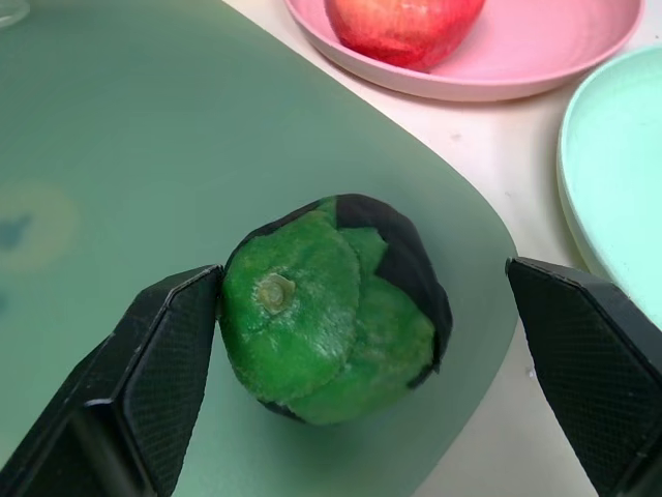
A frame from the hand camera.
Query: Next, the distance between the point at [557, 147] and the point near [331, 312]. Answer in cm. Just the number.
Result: 14.0
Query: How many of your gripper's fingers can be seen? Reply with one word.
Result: Two
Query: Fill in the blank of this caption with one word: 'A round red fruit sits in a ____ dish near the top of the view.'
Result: Pink
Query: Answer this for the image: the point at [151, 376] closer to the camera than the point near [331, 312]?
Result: yep
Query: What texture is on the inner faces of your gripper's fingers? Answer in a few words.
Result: A fine, grid-like texture
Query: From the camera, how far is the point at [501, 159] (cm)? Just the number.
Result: 18.5
